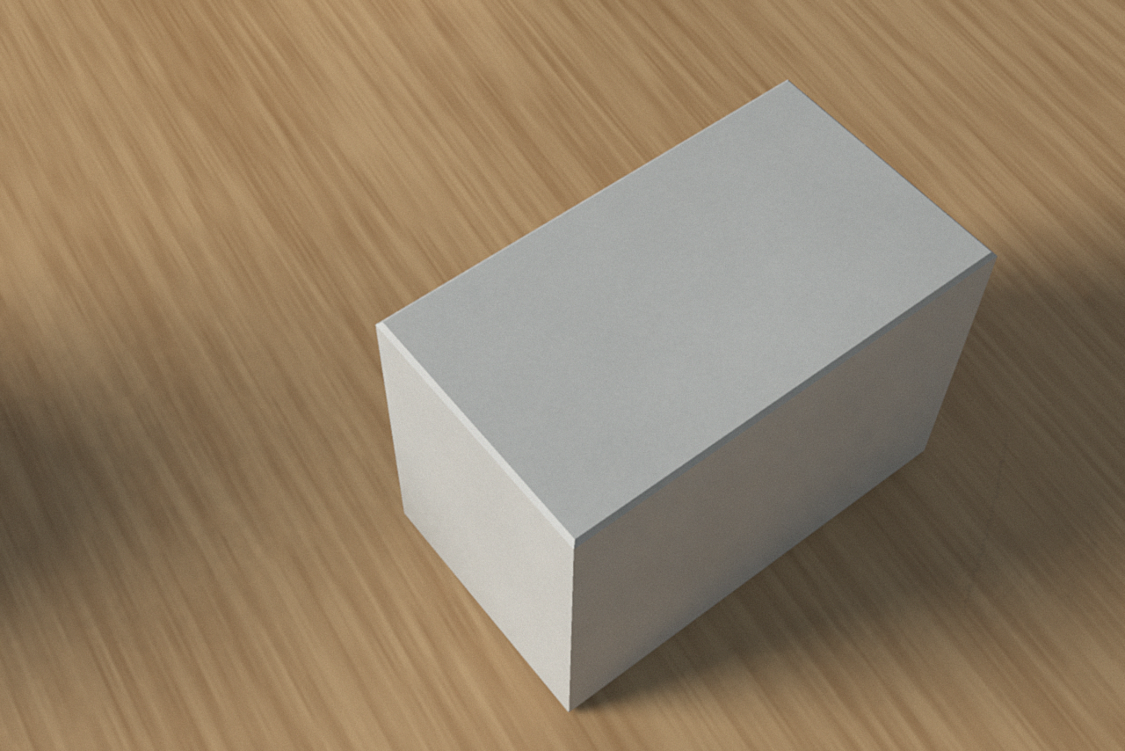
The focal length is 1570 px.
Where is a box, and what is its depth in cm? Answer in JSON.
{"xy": [676, 382], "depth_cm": 22.5}
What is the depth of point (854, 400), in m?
0.242
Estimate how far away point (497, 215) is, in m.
0.317
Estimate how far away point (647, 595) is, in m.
0.242
